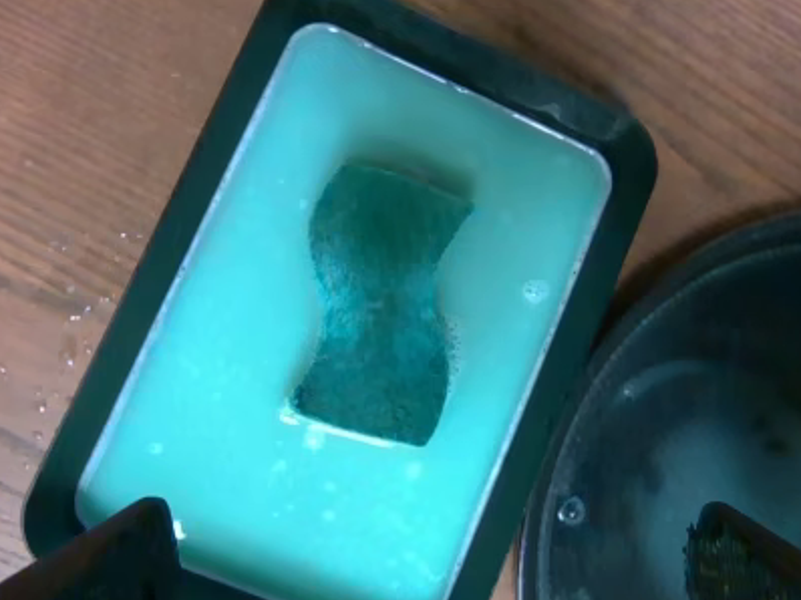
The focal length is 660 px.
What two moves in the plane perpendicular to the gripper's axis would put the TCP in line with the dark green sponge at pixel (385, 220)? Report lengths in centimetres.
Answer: left 2.1; down 2.1
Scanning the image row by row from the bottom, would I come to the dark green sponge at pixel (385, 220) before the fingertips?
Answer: no
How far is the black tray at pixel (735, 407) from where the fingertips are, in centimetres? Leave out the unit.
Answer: 28.5
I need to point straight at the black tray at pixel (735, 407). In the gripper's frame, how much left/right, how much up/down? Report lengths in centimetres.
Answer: right 15.5; down 12.2
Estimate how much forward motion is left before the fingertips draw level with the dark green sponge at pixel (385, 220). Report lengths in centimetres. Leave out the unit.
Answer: 20.4
